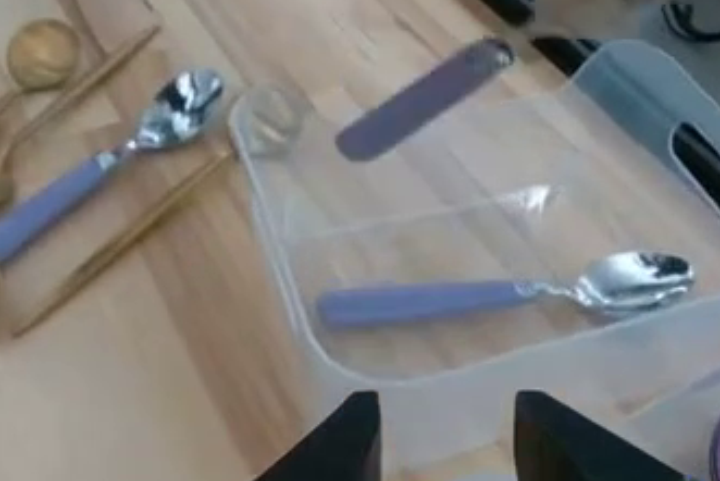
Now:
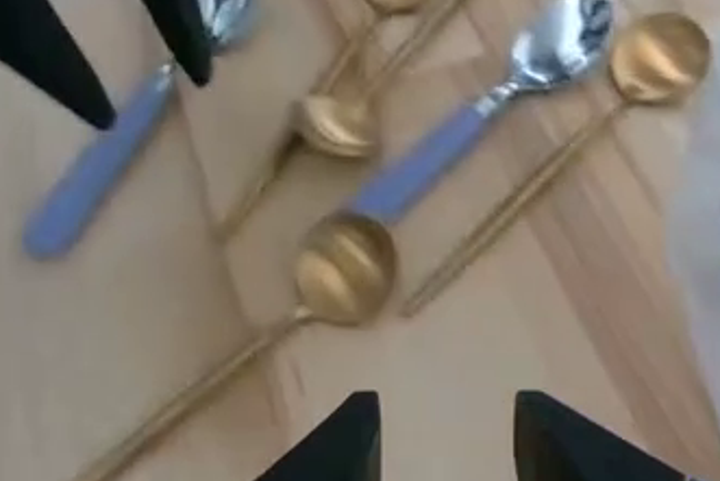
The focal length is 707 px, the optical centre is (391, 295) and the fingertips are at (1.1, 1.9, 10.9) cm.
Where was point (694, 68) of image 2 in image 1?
[289, 126]
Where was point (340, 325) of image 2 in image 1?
out of view
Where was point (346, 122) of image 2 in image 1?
out of view
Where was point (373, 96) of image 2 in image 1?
[8, 157]
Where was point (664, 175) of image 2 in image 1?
[264, 210]
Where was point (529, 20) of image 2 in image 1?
[162, 94]
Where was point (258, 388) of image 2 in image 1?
out of view
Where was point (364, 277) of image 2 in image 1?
out of view
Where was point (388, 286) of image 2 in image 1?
out of view
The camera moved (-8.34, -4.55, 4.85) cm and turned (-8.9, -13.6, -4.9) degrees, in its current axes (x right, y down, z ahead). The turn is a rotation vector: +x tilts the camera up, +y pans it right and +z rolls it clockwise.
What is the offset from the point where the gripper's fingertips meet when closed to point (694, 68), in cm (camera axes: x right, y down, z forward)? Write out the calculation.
In image 1: (289, 126)
Lens distortion: small
Corrected for the turn = (289, 126) rotated by (8.9, 13.6, 4.9) degrees = (477, 4)
Disparity in x = 477 - 694 = -217 px
Pixels from centre = 477 - 391 = 86 px
Depth = (focal length * move right - pixels from centre * move ahead) / disparity = (707 * (-8.34) - 86 * 4.85) / (-217) = (-5896.38 - 417.1) / (-217) = -6313.48 / (-217) = 29.1 cm
Right of the camera = (x - centre x) * depth / focal length = (694 - 391) * 29.1 / 707 = 12.5 cm
Down from the camera = (y - centre y) * depth / focal length = (68 - 295) * 29.1 / 707 = -9.3 cm
Offset = (right, down, depth) - fingertips = (12.5, -9.3, 29.1) - (1.1, 1.9, 10.9) = (11.4, -11.2, 18.2) cm
Between the fingers? no
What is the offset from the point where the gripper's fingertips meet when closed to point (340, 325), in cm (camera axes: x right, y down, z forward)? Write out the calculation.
In image 1: out of view, so can't triangulate
Estimated depth ≈ 25.0 cm
Right of the camera = (x - centre x) * depth / focal length = (340 - 391) * 25.0 / 707 = -1.8 cm
Down from the camera = (y - centre y) * depth / focal length = (325 - 295) * 25.0 / 707 = 1.1 cm
Offset = (right, down, depth) - fingertips = (-1.8, 1.1, 25.0) - (1.1, 1.9, 10.9) = (-2.9, -0.8, 14.1) cm
Between the fingers? no
